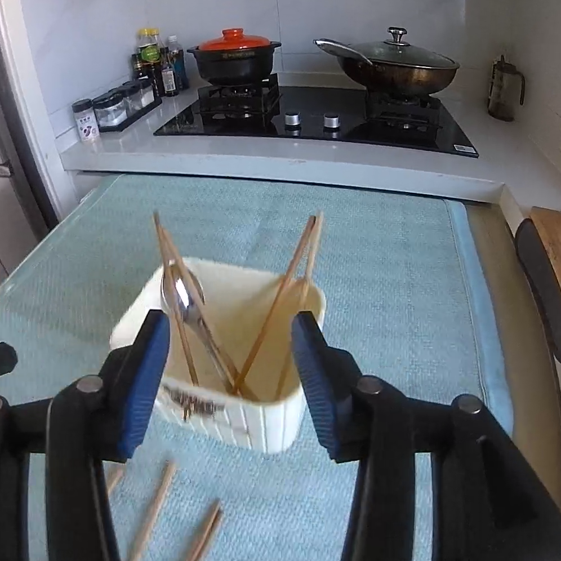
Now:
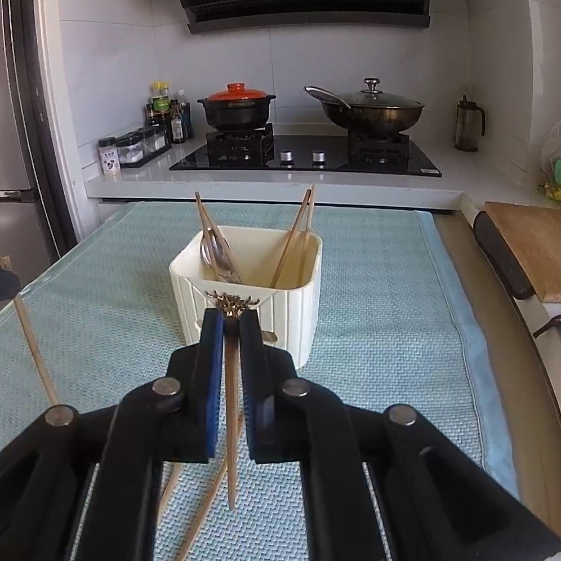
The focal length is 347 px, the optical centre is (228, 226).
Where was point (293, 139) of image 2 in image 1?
[302, 92]
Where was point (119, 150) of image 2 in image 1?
[98, 112]
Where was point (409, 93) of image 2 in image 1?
[441, 47]
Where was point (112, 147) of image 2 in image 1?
[88, 111]
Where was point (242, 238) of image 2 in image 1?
[219, 278]
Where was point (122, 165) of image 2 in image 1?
[102, 129]
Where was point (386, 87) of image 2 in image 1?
[414, 38]
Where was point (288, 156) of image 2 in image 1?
[295, 120]
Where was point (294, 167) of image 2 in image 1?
[301, 134]
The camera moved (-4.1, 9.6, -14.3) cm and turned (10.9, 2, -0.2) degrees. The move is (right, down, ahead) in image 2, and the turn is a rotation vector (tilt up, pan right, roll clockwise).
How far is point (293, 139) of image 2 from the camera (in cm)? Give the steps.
Match in image 1: (302, 92)
Lens distortion: too large to triangulate
Estimated depth: about 117.5 cm
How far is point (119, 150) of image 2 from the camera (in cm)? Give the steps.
Match in image 1: (98, 112)
Lens distortion: too large to triangulate
Estimated depth: about 101.6 cm
